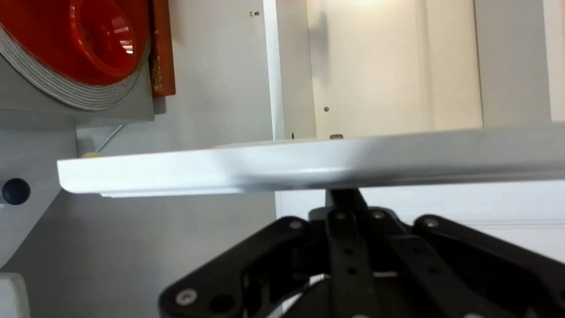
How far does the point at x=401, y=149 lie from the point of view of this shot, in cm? Approximately 10.7 centimetres.
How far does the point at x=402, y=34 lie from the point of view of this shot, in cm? Around 71.0 centimetres.
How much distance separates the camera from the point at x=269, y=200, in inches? 32.6 inches from the camera.
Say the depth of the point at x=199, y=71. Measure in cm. Looks like 85.8 centimetres.
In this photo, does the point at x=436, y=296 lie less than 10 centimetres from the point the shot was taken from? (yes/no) Yes.
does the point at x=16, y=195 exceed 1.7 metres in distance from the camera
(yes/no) No.
